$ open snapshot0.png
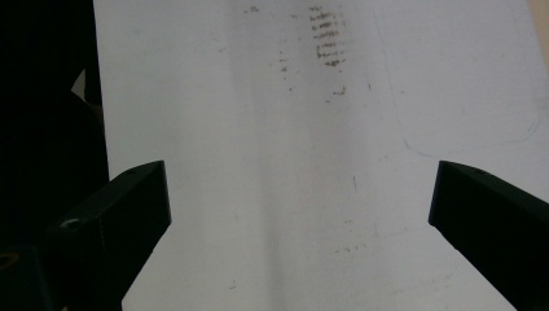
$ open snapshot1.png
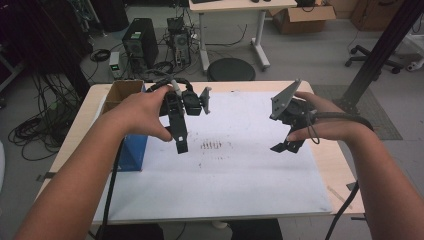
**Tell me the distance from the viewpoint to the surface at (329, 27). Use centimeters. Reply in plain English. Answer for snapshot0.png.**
It's roughly 31.2 centimetres from the lens.

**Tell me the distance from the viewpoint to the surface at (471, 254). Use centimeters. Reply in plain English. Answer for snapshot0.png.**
About 8.2 centimetres.

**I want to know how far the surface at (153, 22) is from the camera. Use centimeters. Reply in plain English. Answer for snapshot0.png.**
I'd say 29.1 centimetres.

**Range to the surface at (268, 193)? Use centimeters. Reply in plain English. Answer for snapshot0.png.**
Roughly 28.0 centimetres from the viewpoint.

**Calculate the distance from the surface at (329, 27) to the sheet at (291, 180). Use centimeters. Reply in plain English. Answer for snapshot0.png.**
About 17.5 centimetres, straight-line.

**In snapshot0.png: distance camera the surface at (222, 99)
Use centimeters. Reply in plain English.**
About 28.9 centimetres from the camera.

